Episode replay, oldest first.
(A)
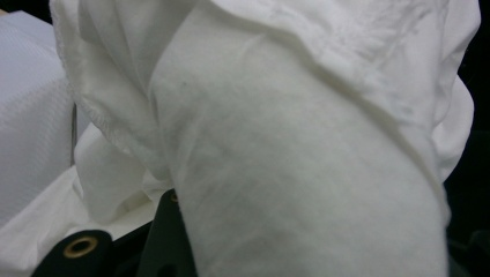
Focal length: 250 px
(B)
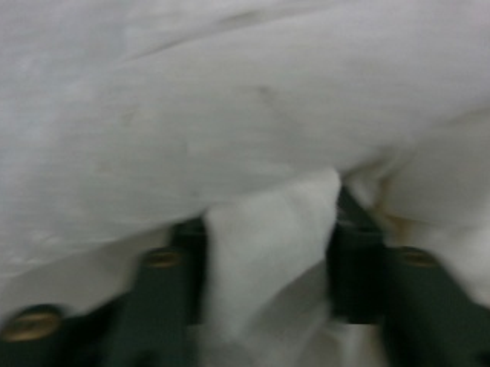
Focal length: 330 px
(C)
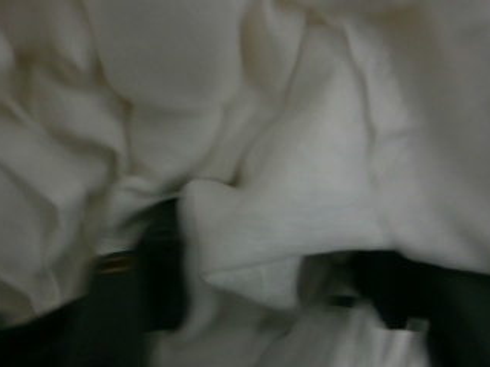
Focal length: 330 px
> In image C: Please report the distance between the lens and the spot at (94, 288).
~64 millimetres
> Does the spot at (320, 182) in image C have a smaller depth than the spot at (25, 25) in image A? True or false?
true
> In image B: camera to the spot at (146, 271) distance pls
~72 millimetres
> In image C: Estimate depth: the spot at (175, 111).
~88 millimetres
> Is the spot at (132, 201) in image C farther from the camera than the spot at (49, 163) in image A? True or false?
false
